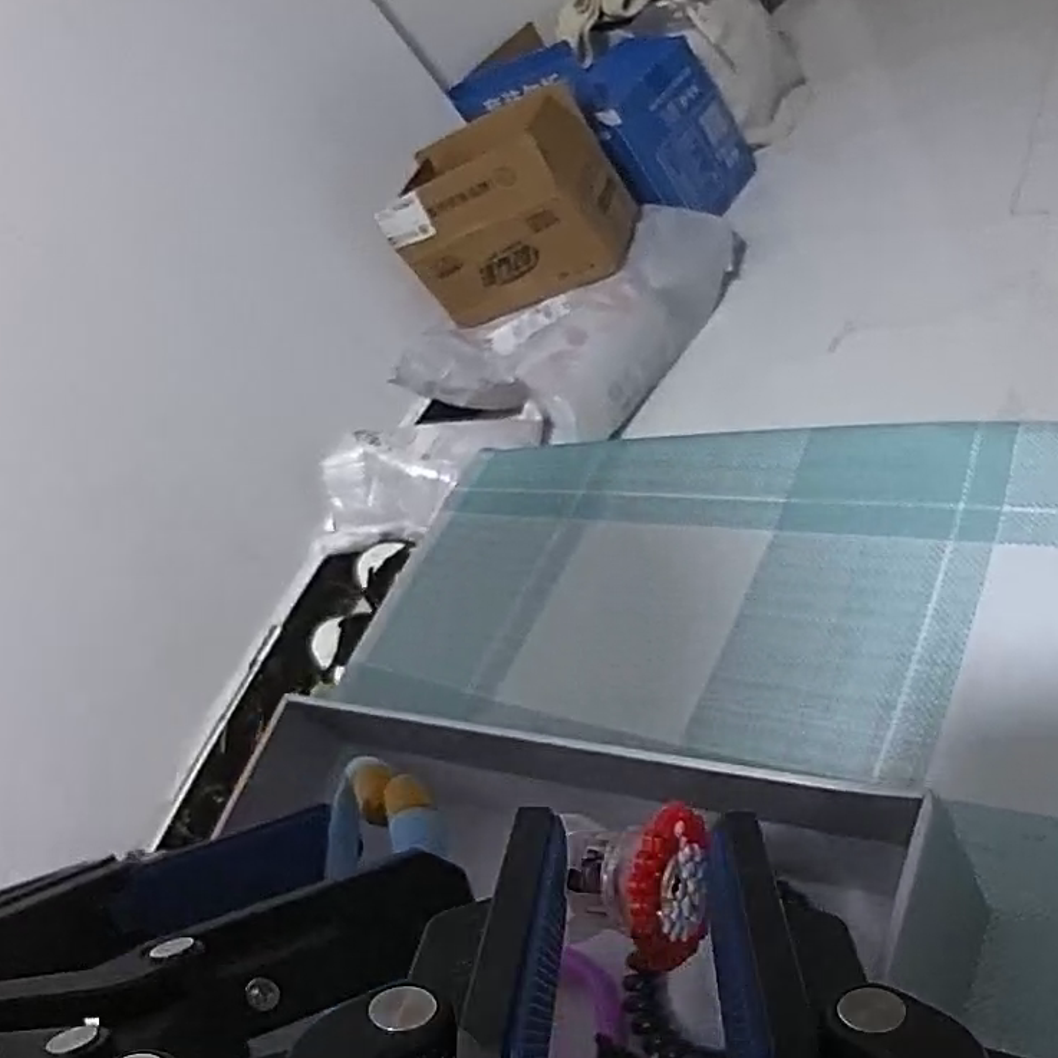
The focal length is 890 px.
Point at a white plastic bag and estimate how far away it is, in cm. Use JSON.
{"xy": [587, 353], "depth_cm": 101.9}
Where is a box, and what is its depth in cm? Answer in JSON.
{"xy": [516, 211], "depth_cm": 100.2}
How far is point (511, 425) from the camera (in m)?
1.11
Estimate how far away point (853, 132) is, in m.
1.27
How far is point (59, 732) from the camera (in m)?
0.87
